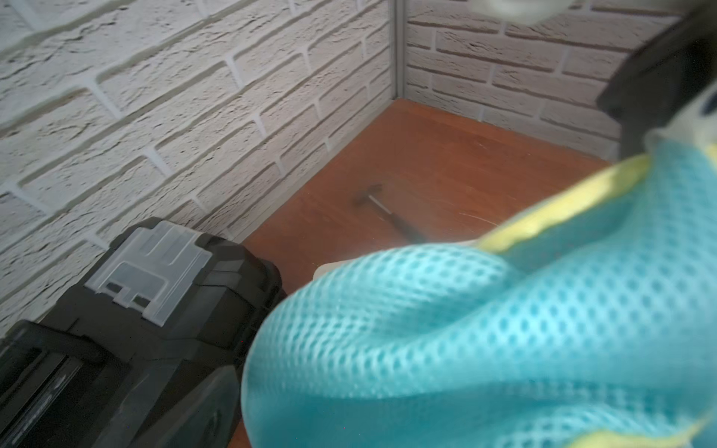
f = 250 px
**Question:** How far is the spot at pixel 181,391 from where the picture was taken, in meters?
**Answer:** 0.239

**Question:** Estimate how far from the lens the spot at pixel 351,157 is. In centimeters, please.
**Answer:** 61.2

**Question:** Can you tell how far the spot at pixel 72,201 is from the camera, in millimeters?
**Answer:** 331

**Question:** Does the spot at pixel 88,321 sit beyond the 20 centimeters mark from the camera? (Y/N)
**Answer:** Y

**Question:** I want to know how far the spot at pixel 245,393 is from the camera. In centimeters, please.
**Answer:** 9.5

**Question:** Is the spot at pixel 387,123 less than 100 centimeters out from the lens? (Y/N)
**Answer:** Y

